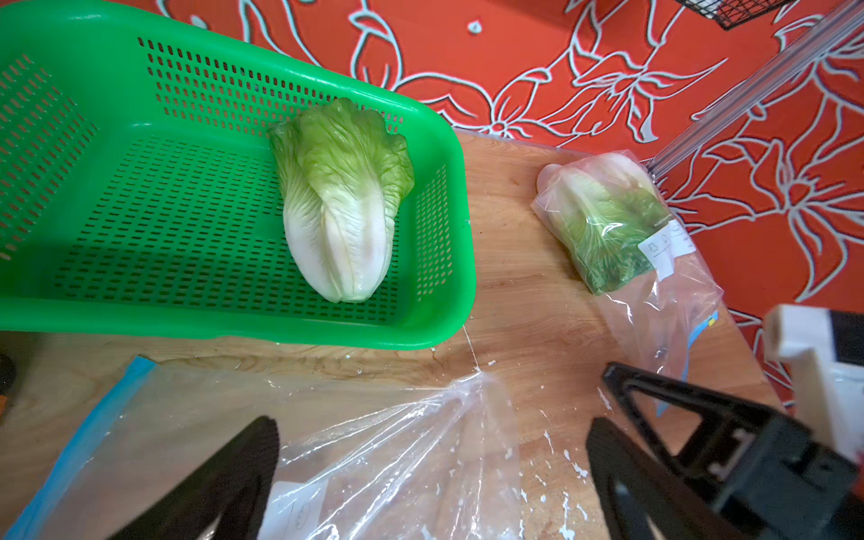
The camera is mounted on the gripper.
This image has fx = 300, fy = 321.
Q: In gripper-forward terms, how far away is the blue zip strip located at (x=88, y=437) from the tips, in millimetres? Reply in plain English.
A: 74 mm forward.
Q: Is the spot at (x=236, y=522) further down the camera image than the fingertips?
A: Yes.
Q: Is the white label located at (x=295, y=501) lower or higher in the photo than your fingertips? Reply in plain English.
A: In the photo, the white label located at (x=295, y=501) appears lower than the fingertips.
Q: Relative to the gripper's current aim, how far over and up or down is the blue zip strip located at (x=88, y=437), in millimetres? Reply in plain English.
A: Translate 243 mm to the left and 110 mm down.
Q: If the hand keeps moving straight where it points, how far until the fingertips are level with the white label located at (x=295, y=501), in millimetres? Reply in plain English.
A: 68 mm.
